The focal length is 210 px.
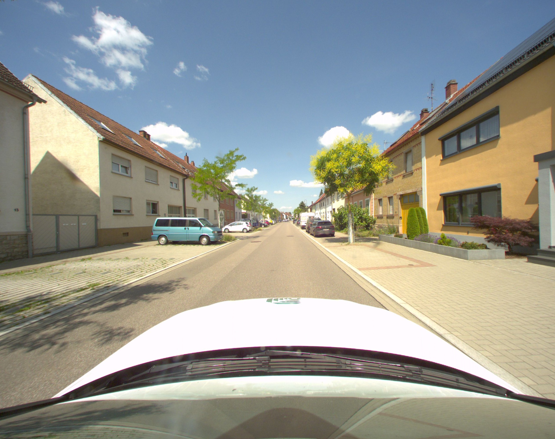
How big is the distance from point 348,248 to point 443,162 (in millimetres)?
7090

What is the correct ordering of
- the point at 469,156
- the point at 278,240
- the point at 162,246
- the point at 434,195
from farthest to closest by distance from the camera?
the point at 278,240
the point at 162,246
the point at 434,195
the point at 469,156

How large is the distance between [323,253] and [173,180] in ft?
63.8

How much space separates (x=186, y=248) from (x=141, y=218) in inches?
310

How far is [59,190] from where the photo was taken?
13.8m

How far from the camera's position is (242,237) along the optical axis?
20496 mm

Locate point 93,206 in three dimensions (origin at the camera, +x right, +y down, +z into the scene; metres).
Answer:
(-11.74, -0.83, 13.55)

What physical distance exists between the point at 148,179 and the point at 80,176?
5.19 m

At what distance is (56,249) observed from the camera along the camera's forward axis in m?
11.1

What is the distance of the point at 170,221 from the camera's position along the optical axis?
47.2ft

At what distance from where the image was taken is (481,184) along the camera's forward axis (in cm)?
909

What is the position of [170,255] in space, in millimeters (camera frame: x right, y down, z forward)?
(-4980, 1628, 9833)

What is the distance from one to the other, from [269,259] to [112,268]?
5.35 metres

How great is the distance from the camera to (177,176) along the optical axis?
76.4 feet

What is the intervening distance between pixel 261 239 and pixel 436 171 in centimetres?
1302

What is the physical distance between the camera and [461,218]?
10244 mm

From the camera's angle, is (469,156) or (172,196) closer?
(469,156)

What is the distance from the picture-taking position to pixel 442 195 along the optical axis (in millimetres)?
11240

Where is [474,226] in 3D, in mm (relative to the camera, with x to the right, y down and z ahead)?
(7587, 287, 7937)

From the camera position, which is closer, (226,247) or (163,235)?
(226,247)

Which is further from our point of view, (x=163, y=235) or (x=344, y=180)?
(x=163, y=235)

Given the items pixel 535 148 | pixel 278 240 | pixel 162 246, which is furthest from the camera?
pixel 278 240

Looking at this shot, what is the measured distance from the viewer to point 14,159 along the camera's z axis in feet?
30.6
